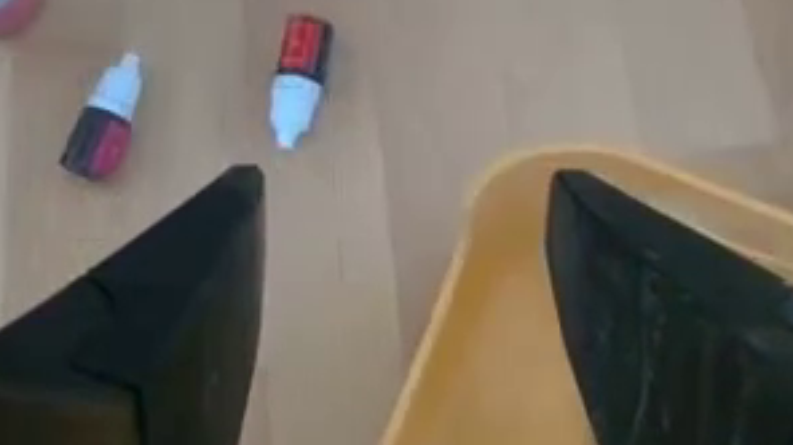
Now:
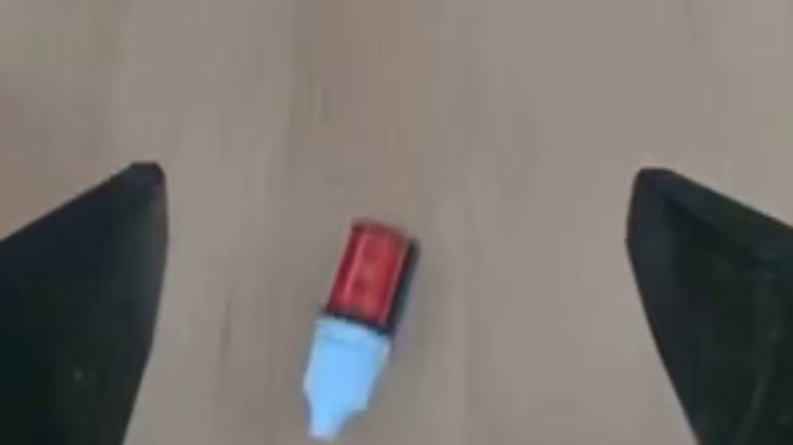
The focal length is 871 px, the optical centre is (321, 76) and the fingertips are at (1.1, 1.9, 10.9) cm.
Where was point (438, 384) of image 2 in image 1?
[357, 123]
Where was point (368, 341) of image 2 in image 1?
[305, 85]
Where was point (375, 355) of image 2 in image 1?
[311, 93]
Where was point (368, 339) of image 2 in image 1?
[305, 83]
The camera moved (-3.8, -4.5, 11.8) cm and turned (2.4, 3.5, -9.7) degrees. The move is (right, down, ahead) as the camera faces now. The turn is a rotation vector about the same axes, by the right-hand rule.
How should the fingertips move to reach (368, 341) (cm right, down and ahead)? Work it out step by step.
In image 1: (305, 85)
Lens distortion: small
Without the rotation = (305, 85) rotated by (-2.4, -3.5, 9.7) degrees = (247, 114)
Disparity in y = 114 − 341 = -227 px
Pixels from centre = 114 − 76 = 38 px
Depth = (focal length × move down − pixels from centre × move ahead) ÷ disparity = (871 × (-4.5) − 38 × 11.8) ÷ (-227) = (-3919.5 − 448.4) ÷ (-227) = -4367.9 ÷ (-227) = 19.2 cm
Right of the camera = (x − centre x) × depth ÷ focal length = (368 − 321) × 19.2 ÷ 871 = 1.0 cm
Down from the camera = (y − centre y) × depth ÷ focal length = (341 − 76) × 19.2 ÷ 871 = 5.8 cm
Offset = (right, down, depth) − fingertips = (1.0, 5.8, 19.2) − (1.1, 1.9, 10.9) = (-0.1, 3.9, 8.3) cm
Between the fingers? no
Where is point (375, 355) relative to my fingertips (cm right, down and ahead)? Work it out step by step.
In image 1: (311, 93)
Lens distortion: small
Without the rotation = (311, 93) rotated by (-2.4, -3.5, 9.7) degrees = (252, 123)
Disparity in y = 123 − 355 = -232 px
Pixels from centre = 123 − 76 = 47 px
Depth = (focal length × move down − pixels from centre × move ahead) ÷ disparity = (871 × (-4.5) − 47 × 11.8) ÷ (-232) = (-3919.5 − 554.6) ÷ (-232) = -4474.1 ÷ (-232) = 19.3 cm
Right of the camera = (x − centre x) × depth ÷ focal length = (375 − 321) × 19.3 ÷ 871 = 1.2 cm
Down from the camera = (y − centre y) × depth ÷ focal length = (355 − 76) × 19.3 ÷ 871 = 6.2 cm
Offset = (right, down, depth) − fingertips = (1.2, 6.2, 19.3) − (1.1, 1.9, 10.9) = (0.1, 4.3, 8.4) cm
Between the fingers? no
